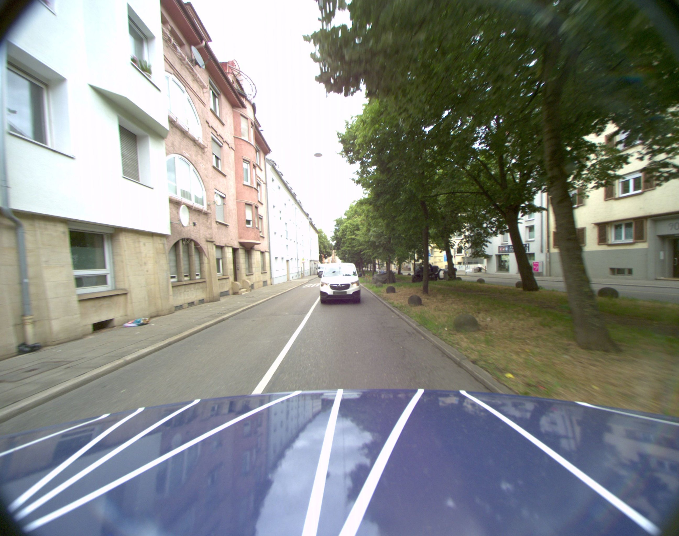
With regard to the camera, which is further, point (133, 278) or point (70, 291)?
point (133, 278)

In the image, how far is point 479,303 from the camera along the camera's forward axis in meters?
8.11

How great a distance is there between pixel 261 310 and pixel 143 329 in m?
4.15

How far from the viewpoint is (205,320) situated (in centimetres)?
839

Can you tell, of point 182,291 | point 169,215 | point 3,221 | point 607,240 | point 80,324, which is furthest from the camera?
point 607,240

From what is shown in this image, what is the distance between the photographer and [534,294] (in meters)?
10.1

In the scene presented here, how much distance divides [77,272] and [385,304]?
960 cm

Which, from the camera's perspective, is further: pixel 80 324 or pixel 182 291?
pixel 182 291

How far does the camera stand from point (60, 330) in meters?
5.41

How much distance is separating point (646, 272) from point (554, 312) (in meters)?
14.6

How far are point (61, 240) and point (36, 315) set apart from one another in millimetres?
1737

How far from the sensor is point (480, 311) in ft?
22.8

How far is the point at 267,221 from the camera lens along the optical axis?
24.1m

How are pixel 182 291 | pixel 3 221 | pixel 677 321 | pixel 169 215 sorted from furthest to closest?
1. pixel 182 291
2. pixel 169 215
3. pixel 677 321
4. pixel 3 221

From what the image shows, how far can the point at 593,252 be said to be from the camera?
1725 cm

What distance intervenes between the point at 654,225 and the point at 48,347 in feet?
87.3

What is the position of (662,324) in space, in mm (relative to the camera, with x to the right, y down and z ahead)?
(6568, 1101, 4863)

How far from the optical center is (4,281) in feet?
15.4

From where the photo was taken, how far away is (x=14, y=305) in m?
4.82

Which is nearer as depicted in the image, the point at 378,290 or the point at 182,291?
the point at 182,291

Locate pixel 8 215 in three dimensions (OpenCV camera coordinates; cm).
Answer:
(-647, -107, 464)

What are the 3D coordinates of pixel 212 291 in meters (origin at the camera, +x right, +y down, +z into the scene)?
(-6.39, 1.05, 11.89)

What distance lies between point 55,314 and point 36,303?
0.39 m
